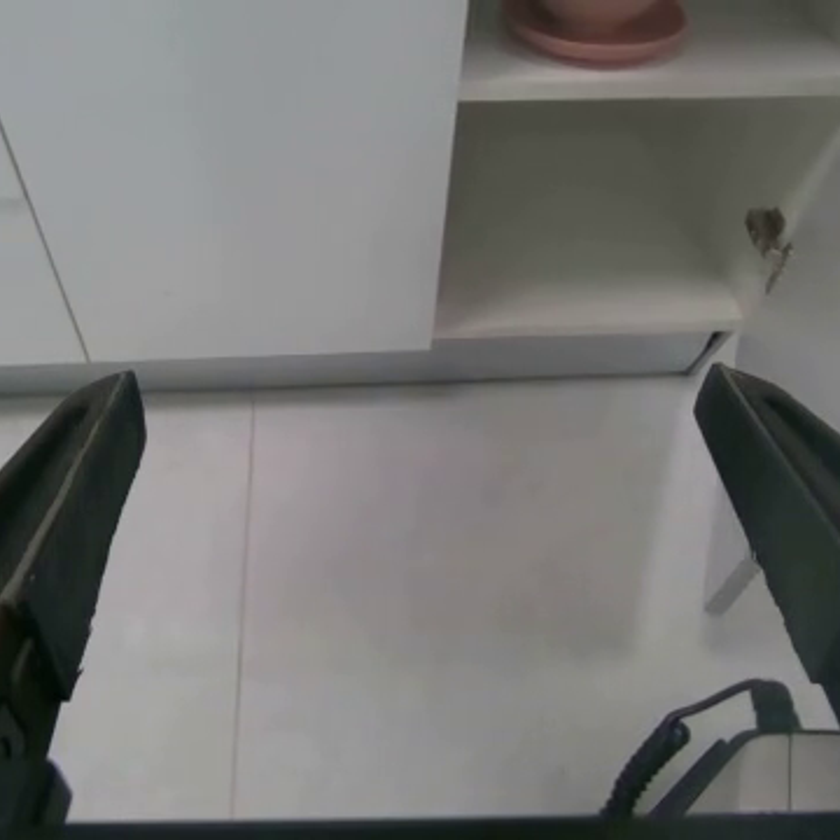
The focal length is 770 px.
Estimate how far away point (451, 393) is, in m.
1.000
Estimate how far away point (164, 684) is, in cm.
74.9
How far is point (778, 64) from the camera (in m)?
0.697
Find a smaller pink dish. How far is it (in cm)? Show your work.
Pixel: (642, 38)
Endpoints: (514, 33), (684, 33)
Apparent span = 684 − 514 = 170 px
True span ≈ 15.5 cm
Distance = focal length × true span ÷ apparent span = 770 × 15.5 ÷ 170 = 70.2 cm
